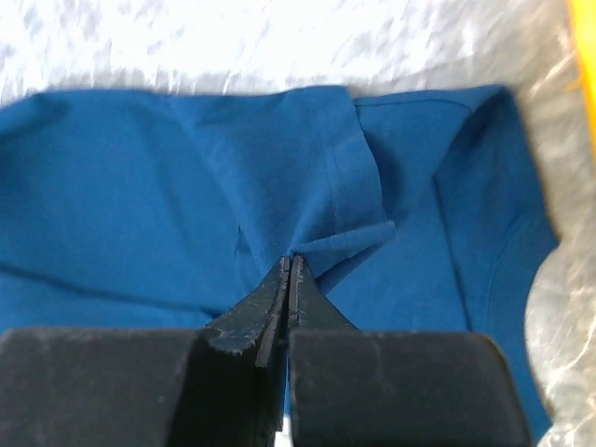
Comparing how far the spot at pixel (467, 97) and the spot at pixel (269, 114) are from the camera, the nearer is the spot at pixel (467, 97).
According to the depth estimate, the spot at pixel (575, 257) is 228 millimetres from the camera.
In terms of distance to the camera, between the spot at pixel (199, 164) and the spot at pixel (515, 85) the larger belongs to the spot at pixel (199, 164).
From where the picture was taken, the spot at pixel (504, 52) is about 213 millimetres away.
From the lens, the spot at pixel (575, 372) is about 246 millimetres away.
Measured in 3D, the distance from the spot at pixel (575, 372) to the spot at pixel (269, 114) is 275 millimetres.
